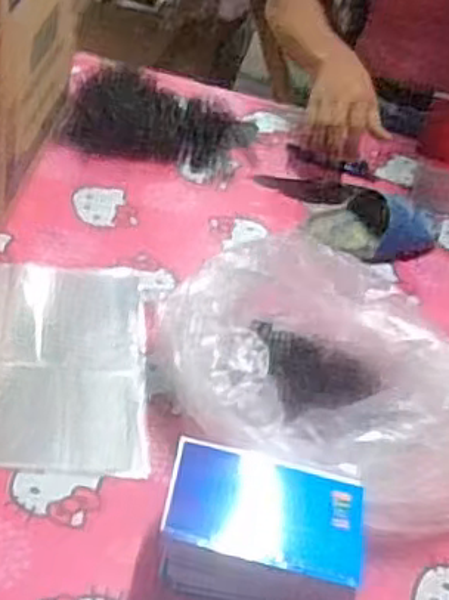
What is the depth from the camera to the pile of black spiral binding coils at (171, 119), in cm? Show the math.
Edge pixels: (71, 94), (247, 147)
Physical span across the view ≈ 24.3 cm
Span in the image = √((247 − 71)² + (147 − 94)²) = 184 px
Focal length ≈ 850 px
Distance = focal length × physical span / span in the image = 850 × 24.3 / 184 = 112.3 cm
